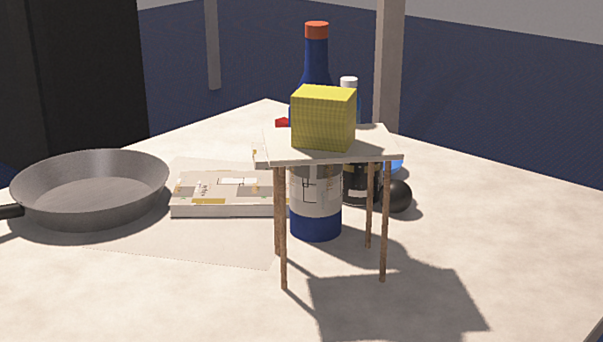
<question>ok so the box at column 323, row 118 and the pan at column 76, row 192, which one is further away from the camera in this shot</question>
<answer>the pan</answer>
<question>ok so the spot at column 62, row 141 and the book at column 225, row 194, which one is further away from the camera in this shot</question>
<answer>the spot at column 62, row 141</answer>
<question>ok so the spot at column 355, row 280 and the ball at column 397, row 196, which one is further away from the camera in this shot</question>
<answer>the ball at column 397, row 196</answer>
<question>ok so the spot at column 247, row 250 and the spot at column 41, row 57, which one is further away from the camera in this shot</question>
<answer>the spot at column 41, row 57</answer>
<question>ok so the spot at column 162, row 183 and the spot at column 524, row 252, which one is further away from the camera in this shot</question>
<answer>the spot at column 162, row 183</answer>
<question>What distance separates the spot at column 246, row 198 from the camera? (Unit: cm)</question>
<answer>106.9 cm</answer>
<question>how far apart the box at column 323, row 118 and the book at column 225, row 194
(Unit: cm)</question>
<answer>32.3 cm</answer>
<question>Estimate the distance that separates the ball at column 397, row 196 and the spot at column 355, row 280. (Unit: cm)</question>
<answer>18.8 cm</answer>
